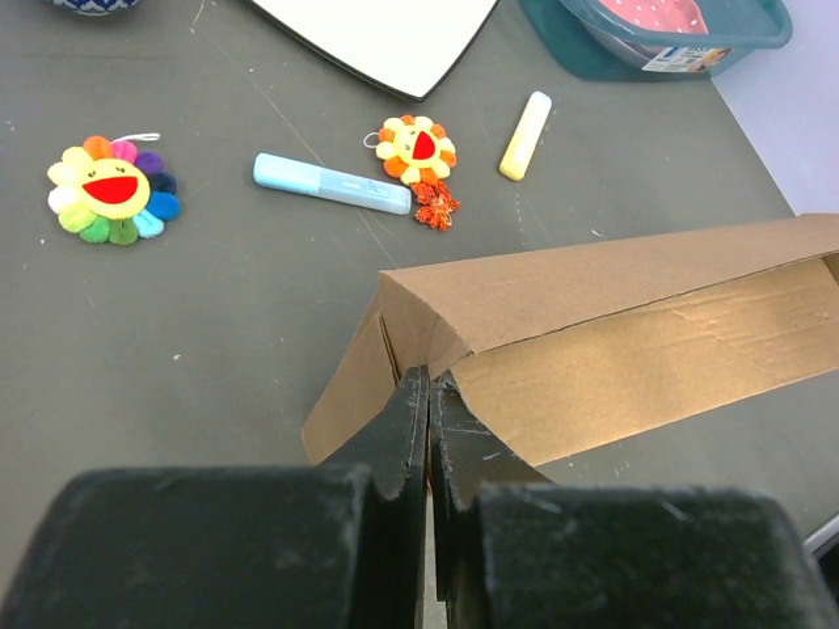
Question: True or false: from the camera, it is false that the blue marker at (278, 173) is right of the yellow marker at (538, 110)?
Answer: True

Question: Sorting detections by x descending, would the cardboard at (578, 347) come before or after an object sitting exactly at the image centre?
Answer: Before

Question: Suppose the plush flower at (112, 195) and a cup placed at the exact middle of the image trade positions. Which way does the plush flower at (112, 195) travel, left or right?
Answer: Right

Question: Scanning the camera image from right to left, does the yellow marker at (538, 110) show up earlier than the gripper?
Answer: Yes

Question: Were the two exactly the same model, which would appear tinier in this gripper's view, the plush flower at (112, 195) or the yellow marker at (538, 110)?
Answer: The yellow marker

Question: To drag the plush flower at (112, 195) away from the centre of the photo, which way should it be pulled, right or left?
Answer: Left

